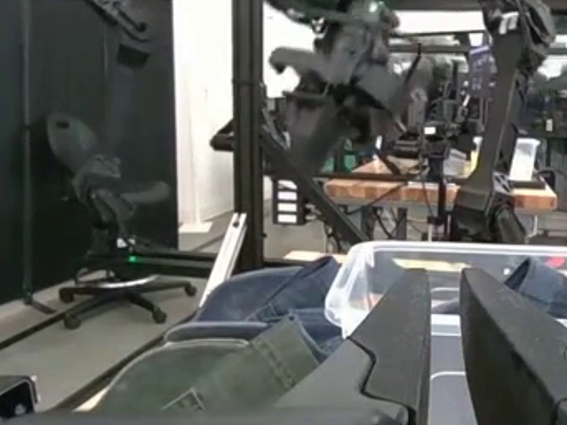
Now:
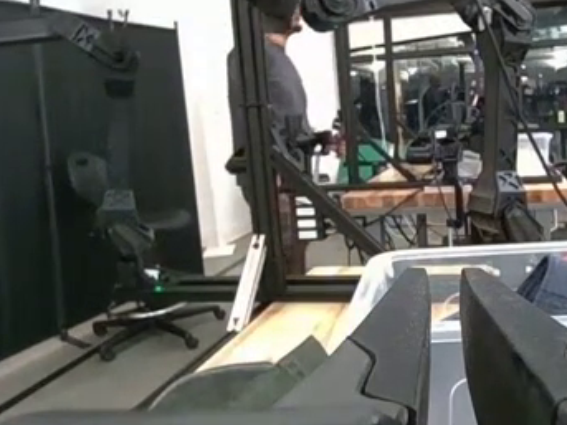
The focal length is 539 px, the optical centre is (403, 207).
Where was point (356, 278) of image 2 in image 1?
[335, 266]
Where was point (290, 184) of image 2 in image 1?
[275, 166]
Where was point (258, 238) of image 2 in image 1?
[239, 217]
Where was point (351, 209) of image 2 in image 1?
[333, 196]
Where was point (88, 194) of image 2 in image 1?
[66, 158]
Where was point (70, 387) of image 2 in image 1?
[31, 352]
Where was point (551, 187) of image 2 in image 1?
[535, 193]
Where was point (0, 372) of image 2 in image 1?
out of view
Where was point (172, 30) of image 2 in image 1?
out of view
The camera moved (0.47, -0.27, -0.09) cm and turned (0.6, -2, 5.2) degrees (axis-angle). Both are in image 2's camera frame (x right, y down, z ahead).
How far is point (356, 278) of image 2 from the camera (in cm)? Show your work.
Same point in image 1: (335, 266)
Lens distortion: small
Corrected for the turn = (335, 266) rotated by (-0.6, 2, -5.2) degrees = (360, 277)
Disparity in x = 360 - 356 = 4 px, too small to triangulate
Estimated depth: about 84.8 cm
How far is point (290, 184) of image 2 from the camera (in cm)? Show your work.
Same point in image 1: (275, 166)
Lens distortion: small
Corrected for the turn = (275, 166) rotated by (-0.6, 2, -5.2) degrees = (292, 183)
Disparity in x = 292 - 290 = 2 px, too small to triangulate
Estimated depth: about 80.1 cm
